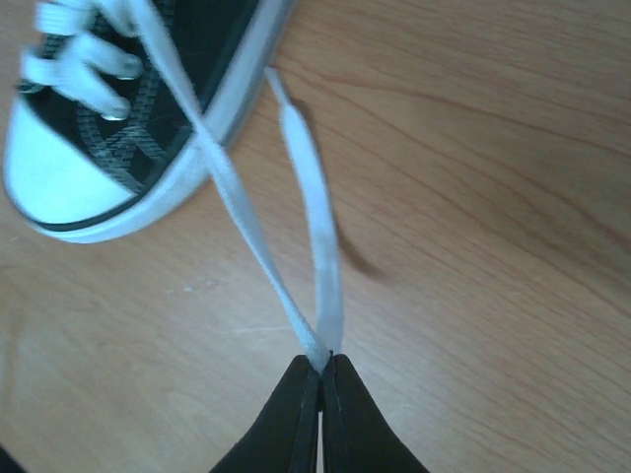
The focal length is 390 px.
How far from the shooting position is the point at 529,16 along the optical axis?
5.12 inches

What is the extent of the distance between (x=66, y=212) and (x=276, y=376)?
0.120 meters

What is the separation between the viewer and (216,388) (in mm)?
200

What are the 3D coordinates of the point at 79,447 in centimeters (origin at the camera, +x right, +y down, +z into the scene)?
(-15.3, 13.7, 24.7)

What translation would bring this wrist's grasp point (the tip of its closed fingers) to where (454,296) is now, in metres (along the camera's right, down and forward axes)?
(0.053, -0.010, 0.056)

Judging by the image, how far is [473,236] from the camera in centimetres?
14.6

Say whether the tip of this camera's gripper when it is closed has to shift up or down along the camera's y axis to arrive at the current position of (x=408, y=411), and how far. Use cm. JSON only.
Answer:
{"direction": "down", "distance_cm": 4.1}

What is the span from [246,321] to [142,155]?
0.292 feet

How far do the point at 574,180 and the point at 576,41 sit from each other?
1.80 inches

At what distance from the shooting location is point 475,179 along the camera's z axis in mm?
143

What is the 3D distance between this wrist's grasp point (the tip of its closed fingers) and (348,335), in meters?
0.076

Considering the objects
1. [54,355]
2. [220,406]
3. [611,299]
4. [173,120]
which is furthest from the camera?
[54,355]

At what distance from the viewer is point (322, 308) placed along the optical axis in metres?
0.171

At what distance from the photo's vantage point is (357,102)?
155 millimetres

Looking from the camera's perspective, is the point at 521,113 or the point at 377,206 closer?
the point at 521,113

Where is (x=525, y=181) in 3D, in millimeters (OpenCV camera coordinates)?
(75, -19, 137)

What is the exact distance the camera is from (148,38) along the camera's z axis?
150 millimetres

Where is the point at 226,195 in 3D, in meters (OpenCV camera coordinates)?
(-0.041, -0.019, 0.178)

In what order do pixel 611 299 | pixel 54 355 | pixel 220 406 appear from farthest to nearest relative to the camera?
1. pixel 54 355
2. pixel 220 406
3. pixel 611 299

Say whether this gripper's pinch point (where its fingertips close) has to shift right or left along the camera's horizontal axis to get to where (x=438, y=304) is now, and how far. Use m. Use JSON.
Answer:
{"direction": "right", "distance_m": 0.048}

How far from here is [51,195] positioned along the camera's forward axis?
0.544 ft

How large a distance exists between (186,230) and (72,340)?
0.117 meters

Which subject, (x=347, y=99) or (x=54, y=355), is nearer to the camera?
(x=347, y=99)

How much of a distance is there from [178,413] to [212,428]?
0.022m

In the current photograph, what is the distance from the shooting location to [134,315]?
21.4 cm

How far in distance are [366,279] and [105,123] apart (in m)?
0.123

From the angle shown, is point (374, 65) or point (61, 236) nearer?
point (374, 65)
